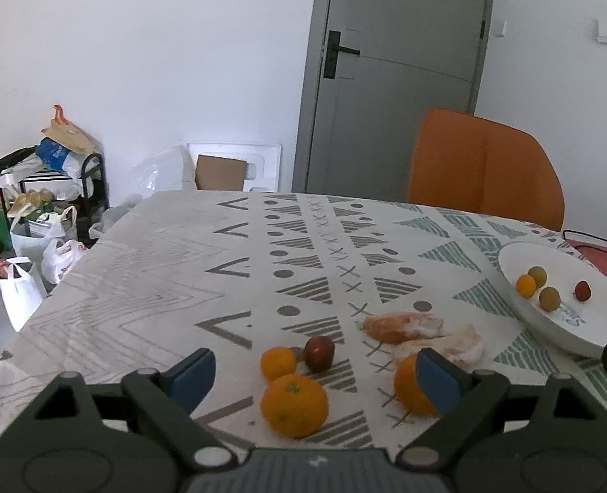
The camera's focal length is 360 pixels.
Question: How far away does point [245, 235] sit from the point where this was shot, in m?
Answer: 0.408 meters

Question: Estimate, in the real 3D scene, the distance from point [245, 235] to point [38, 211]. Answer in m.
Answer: 1.557 meters

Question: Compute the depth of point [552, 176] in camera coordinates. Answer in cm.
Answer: 77.2 centimeters

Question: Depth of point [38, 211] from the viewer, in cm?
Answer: 136.2 centimeters

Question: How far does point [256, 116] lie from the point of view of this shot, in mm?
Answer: 1624 millimeters

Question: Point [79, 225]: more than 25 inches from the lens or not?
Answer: Yes

